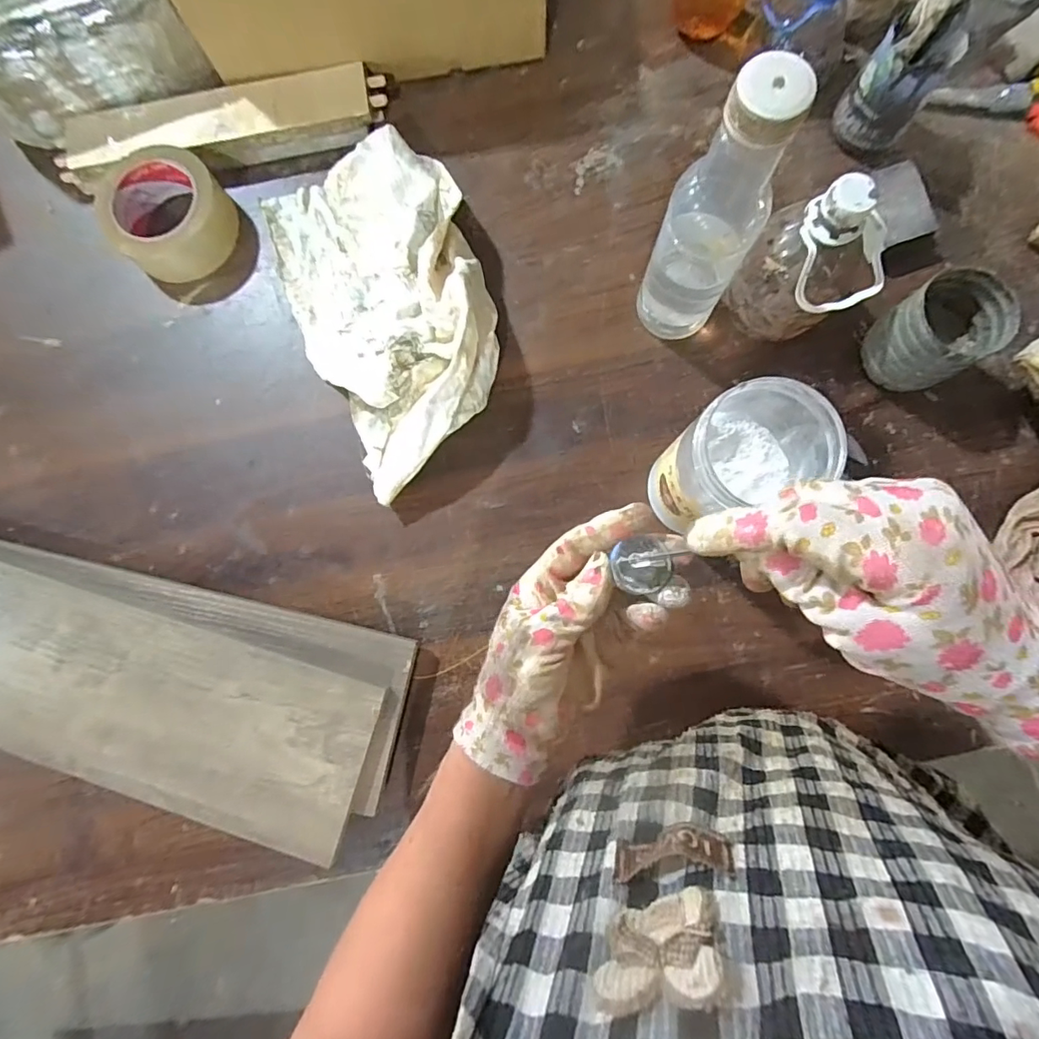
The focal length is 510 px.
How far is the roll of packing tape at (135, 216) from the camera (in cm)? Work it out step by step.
Edges: (124, 159), (214, 274)
Actual size ~ 13.6 cm
Size in the image = sqrt((214 - 124)**2 + (274 - 159)**2) = 146 px
Depth = focal length * actual size / size in the image = 510 * 13.6 / 146 = 47.5 cm
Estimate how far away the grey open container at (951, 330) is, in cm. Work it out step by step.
Edges: (863, 369), (1011, 290)
Actual size ~ 13.5 cm
Size in the image = sqrt((1011 - 863)**2 + (369 - 290)**2) = 168 px
Depth = focal length * actual size / size in the image = 510 * 13.5 / 168 = 41.0 cm
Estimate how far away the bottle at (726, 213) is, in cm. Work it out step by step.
Edges: (802, 57), (649, 330)
Actual size ~ 22.0 cm
Size in the image = sqrt((802 - 649)**2 + (330 - 57)**2) = 313 px
Depth = focal length * actual size / size in the image = 510 * 22.0 / 313 = 35.8 cm
